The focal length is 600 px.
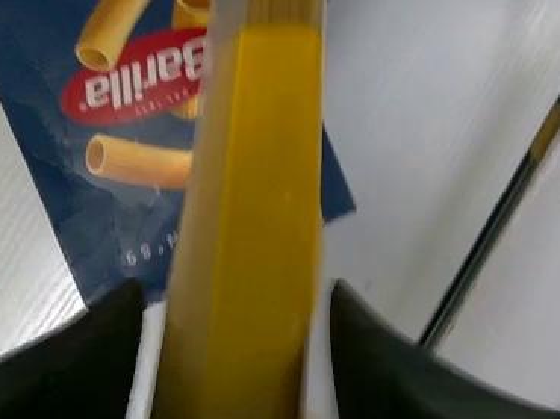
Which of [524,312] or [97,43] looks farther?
[524,312]

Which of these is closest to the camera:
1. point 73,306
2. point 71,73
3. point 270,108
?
point 270,108

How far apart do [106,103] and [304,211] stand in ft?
0.617

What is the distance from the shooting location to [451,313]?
1.230 ft

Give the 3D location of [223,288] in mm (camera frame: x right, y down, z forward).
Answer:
(-10, 14, 107)

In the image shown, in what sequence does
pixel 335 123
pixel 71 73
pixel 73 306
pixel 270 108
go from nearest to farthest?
pixel 270 108 → pixel 71 73 → pixel 73 306 → pixel 335 123

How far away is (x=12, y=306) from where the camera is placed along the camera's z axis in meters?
0.332

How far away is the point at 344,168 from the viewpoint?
1.208 feet

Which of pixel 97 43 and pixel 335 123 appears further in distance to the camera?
pixel 335 123

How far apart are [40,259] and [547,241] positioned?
1.025 feet

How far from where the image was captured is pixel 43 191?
0.888ft

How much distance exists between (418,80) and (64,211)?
0.230 m

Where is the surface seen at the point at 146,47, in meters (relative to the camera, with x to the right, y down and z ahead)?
(-0.063, -0.076, 0.279)

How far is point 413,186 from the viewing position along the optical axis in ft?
1.231

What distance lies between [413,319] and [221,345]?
0.291 meters

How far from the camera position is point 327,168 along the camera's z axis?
29.2 centimetres

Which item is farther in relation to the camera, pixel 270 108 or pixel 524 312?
pixel 524 312

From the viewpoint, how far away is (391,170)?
1.224 ft

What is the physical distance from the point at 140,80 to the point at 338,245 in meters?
0.157

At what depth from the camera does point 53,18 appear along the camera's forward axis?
0.274 meters

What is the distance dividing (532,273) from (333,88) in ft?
0.563

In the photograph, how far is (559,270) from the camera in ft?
1.265

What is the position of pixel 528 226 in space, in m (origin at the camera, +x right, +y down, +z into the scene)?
(0.158, 0.011, 0.383)
